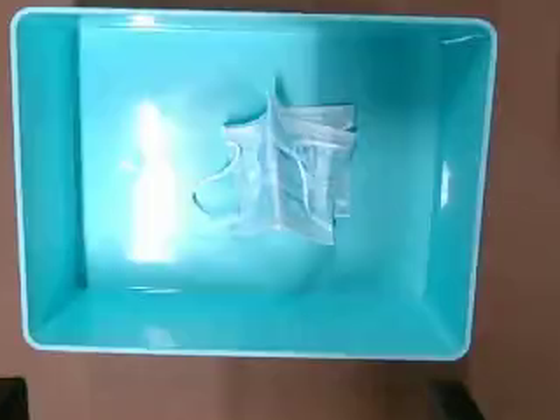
How far does the arm still need to advance before the fingertips are even with the blue box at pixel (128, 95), in mm? About 406mm
I need to center on the blue box. Shift left or right? Left
